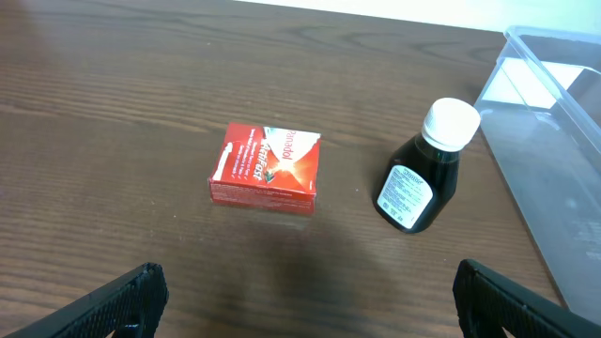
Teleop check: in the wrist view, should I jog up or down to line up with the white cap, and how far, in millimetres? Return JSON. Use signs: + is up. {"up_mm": 17}
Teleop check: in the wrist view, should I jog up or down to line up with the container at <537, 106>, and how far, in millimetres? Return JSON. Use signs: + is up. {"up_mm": 1}
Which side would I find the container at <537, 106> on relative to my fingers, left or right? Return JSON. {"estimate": "right"}
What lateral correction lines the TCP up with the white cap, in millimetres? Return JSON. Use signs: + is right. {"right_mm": 90}
